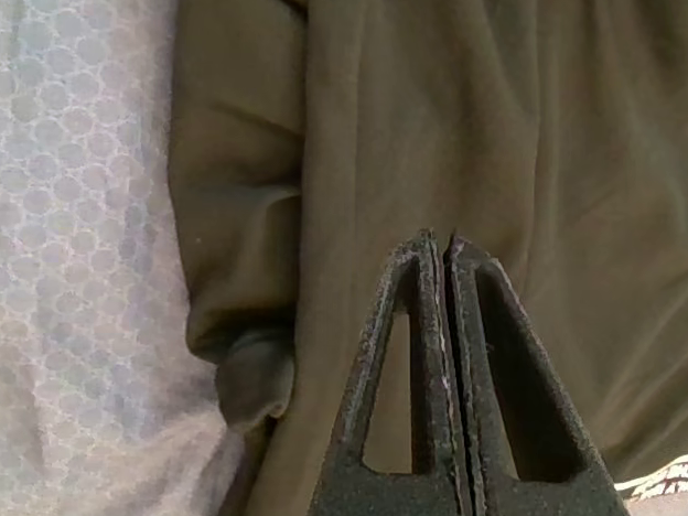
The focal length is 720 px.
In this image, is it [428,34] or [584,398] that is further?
[584,398]

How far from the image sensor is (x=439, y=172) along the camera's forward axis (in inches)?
8.53

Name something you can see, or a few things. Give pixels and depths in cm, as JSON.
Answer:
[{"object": "T-shirt", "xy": [664, 151], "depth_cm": 26.1}]

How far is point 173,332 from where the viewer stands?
0.728 ft

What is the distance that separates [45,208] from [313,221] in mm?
70

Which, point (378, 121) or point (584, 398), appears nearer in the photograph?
point (378, 121)

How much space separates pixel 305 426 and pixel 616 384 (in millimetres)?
138

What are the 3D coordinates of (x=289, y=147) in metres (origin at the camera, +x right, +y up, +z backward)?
(-0.015, 0.030, -0.197)

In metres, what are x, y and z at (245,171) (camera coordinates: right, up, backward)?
(-0.027, 0.024, -0.200)

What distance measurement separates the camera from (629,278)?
0.899 ft

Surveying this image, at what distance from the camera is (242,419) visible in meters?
0.209

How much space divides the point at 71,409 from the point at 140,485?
0.140 ft

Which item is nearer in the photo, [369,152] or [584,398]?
[369,152]

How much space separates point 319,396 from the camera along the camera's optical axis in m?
0.216

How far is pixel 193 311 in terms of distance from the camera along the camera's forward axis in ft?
0.699

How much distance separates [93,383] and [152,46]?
9.9 cm

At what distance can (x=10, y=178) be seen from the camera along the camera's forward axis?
7.29 inches

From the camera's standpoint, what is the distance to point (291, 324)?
21.4cm
